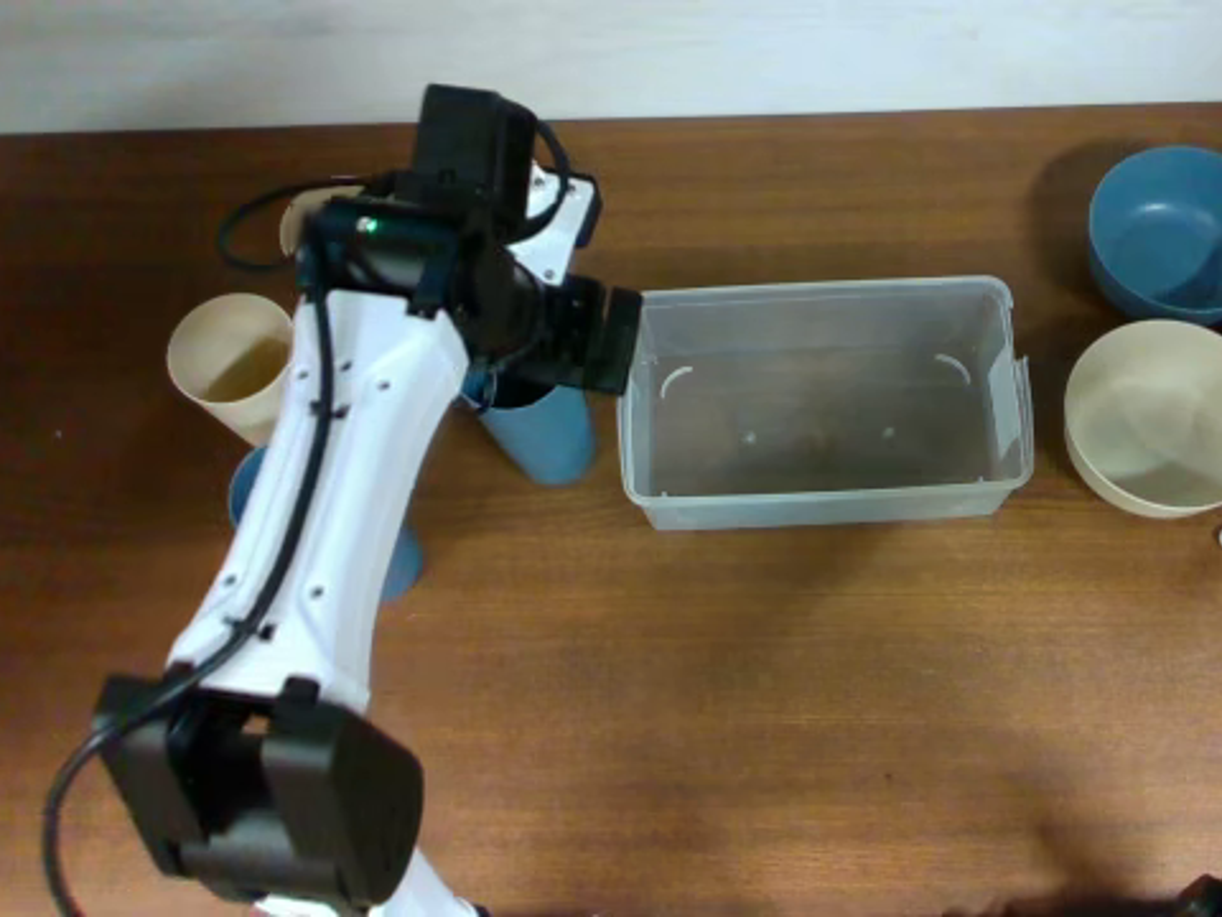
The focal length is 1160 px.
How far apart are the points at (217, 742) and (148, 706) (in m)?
0.073
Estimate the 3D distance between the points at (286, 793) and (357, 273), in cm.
21.9
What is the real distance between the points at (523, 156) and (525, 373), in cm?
13.8
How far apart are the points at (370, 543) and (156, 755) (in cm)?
10.8
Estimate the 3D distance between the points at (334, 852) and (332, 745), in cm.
5.7
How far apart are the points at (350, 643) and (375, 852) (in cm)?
8.6
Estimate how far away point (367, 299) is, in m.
0.501
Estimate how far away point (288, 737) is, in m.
0.417
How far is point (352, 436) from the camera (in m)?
0.474
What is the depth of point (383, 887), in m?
0.477
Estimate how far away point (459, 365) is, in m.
0.533
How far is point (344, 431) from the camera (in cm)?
47.3
